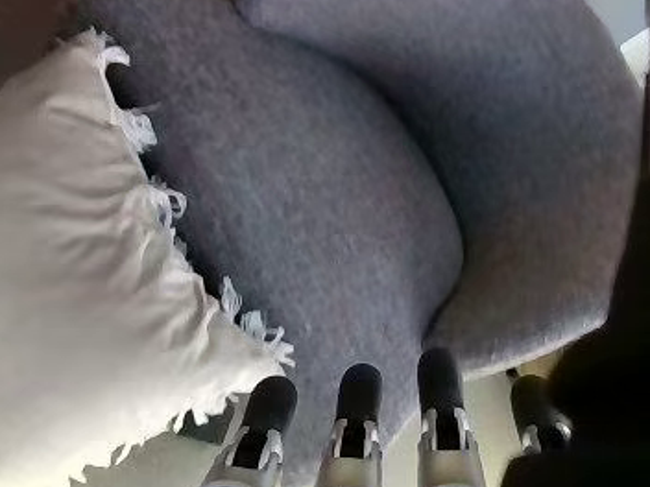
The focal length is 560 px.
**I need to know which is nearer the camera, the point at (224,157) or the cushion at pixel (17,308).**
I'd say the cushion at pixel (17,308).

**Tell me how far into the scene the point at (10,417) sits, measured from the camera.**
That's 19.8 inches.

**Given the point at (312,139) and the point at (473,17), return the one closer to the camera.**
The nearer one is the point at (312,139).

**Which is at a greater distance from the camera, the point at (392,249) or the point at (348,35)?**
The point at (348,35) is more distant.

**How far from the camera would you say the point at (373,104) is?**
The camera is 36.1 inches from the point at (373,104).

